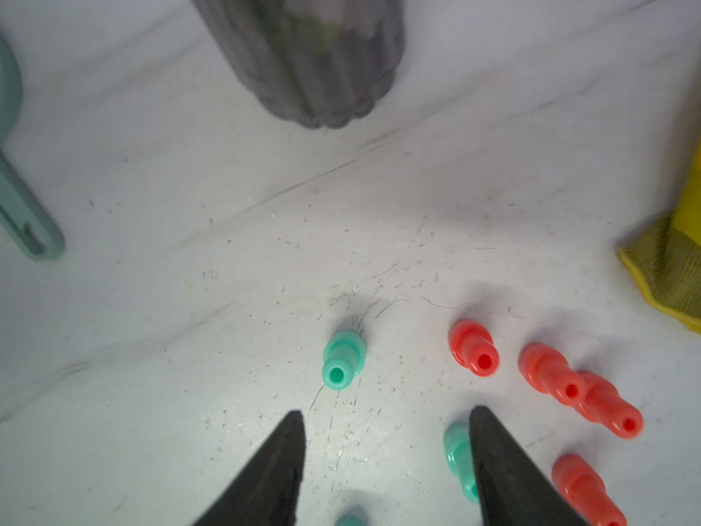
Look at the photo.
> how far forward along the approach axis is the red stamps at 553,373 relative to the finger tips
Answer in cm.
The forward offset of the red stamps at 553,373 from the gripper's fingertips along the tool axis is 6.0 cm.
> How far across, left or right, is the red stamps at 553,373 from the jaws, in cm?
To be in line with the red stamps at 553,373, the fingertips should slide 9.4 cm to the right.
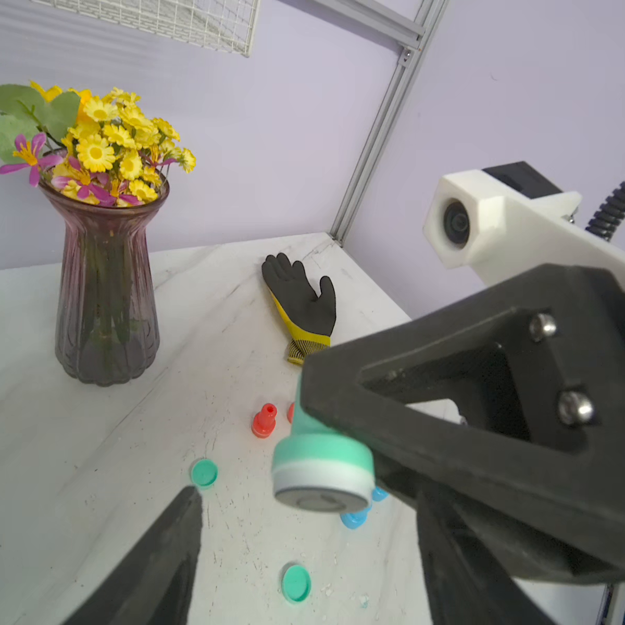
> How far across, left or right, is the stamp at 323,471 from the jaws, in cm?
To be in line with the stamp at 323,471, the fingertips should slide 0.2 cm to the right.
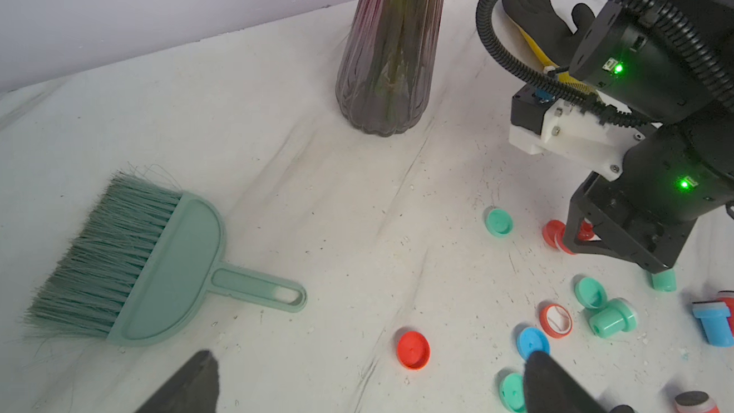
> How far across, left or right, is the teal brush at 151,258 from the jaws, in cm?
To be in line with the teal brush at 151,258, the fingertips should slide 18.3 cm to the left.
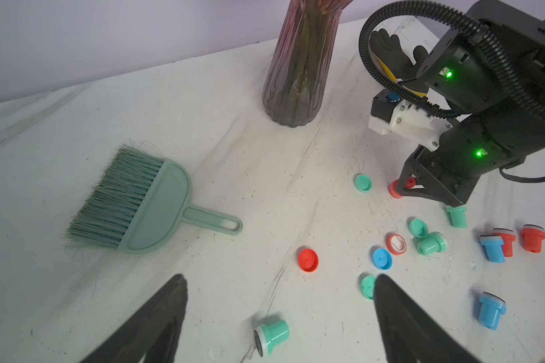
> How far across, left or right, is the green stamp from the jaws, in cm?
To be in line with the green stamp, the fingertips should slide 1.0 cm to the left.
